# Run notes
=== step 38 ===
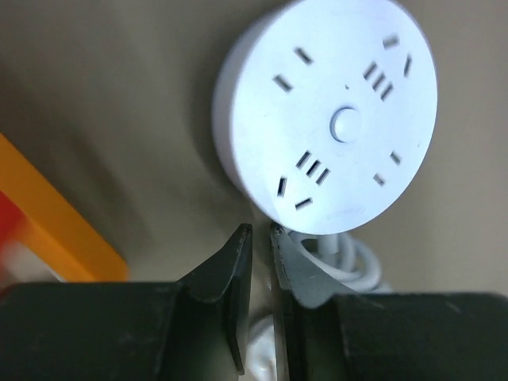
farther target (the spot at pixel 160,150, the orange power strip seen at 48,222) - the spot at pixel 160,150
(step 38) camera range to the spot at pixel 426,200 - 20.2cm
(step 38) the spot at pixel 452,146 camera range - 19.3cm
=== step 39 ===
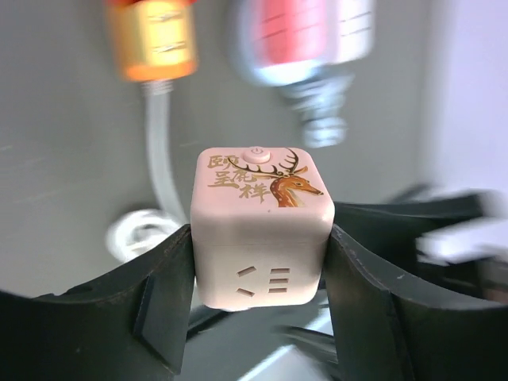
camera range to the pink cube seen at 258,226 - 11.4cm
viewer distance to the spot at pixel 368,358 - 8.4cm
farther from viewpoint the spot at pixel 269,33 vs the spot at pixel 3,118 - the spot at pixel 269,33
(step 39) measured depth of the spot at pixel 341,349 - 11.2cm
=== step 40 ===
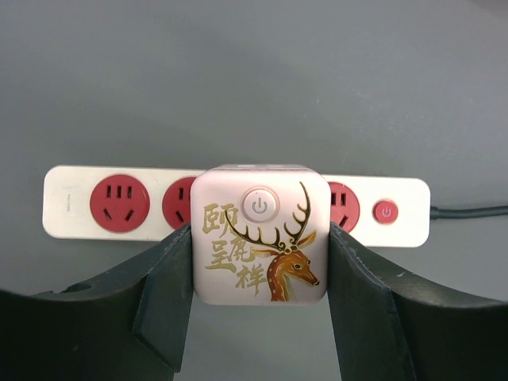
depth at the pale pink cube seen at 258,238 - 12.1cm
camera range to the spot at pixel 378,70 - 23.0cm
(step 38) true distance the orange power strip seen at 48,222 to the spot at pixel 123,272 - 4.2cm
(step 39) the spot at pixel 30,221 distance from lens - 24.7cm
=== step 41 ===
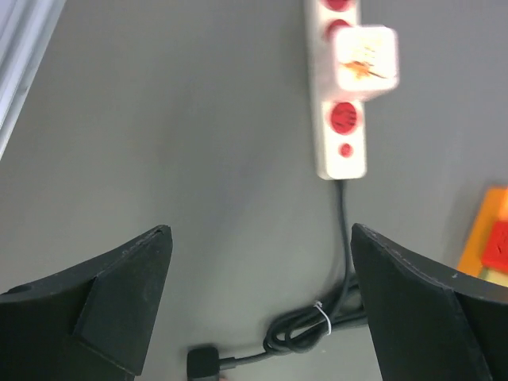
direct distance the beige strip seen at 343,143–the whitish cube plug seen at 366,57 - 9.3cm
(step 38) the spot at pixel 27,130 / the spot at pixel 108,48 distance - 4.2cm
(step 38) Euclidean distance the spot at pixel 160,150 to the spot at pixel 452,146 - 17.5cm
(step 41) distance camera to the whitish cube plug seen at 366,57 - 27.9cm
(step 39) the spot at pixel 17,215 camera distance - 24.1cm
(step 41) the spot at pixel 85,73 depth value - 31.3cm
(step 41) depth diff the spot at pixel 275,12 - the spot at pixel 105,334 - 26.0cm
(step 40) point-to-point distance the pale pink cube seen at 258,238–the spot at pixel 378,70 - 17.9cm
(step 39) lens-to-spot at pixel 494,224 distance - 63.2cm
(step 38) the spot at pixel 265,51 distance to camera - 10.1cm
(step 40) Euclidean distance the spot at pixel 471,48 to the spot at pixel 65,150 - 31.0cm
